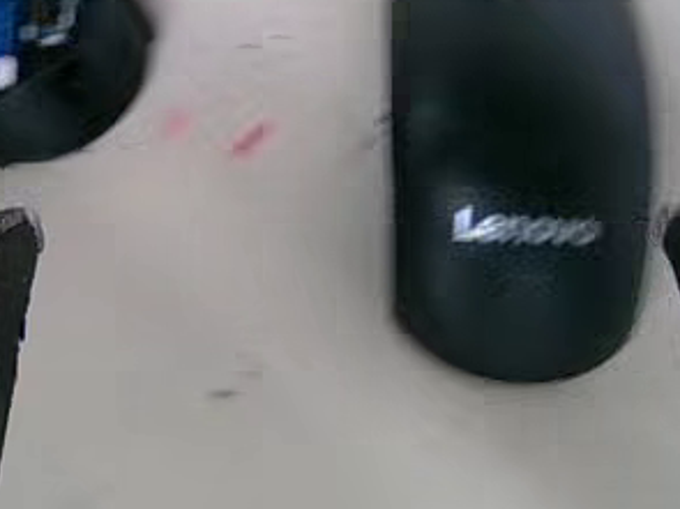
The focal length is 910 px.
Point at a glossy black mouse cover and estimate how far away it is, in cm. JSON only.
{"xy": [522, 118], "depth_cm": 18.5}
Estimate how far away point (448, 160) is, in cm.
18.3
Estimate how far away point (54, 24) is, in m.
0.208
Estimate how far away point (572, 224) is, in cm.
17.7
